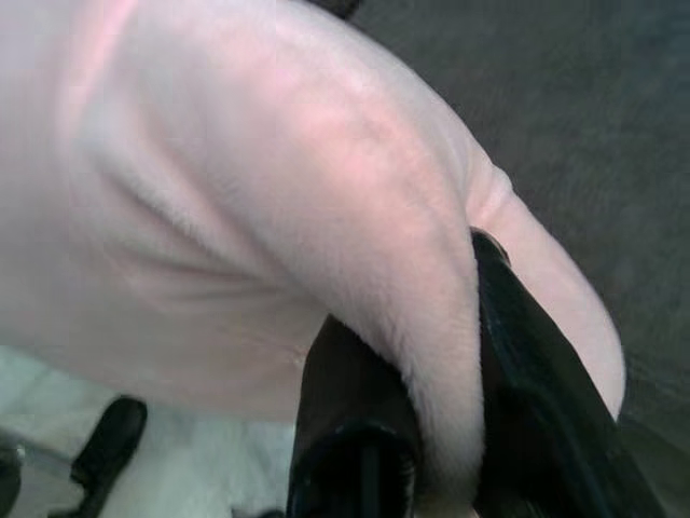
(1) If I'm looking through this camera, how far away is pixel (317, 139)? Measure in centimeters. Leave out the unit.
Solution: 5.8
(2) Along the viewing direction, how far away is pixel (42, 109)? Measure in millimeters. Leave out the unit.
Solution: 98
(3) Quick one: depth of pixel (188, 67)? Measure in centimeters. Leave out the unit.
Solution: 7.1
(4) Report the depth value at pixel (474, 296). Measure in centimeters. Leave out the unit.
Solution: 6.1
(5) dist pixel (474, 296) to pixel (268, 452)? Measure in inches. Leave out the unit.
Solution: 26.5
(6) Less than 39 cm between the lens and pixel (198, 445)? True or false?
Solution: False
